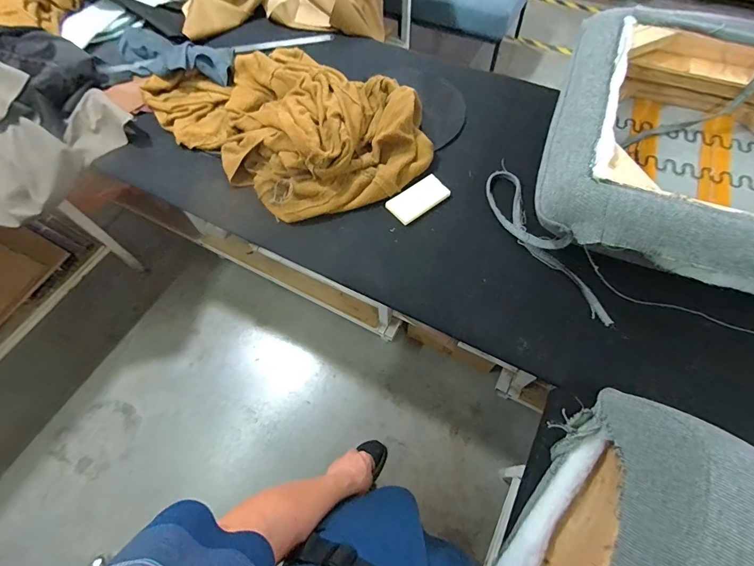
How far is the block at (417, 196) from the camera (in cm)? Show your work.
Endpoints: (393, 215), (442, 183)
Real size: about 16.9 cm
Apparent size = sqrt((442 - 393)^2 + (215 - 183)^2) = 59 px
Focal length: about 370 px
Depth = focal length * real size / apparent size = 370 * 16.9 / 59 = 106.0 cm
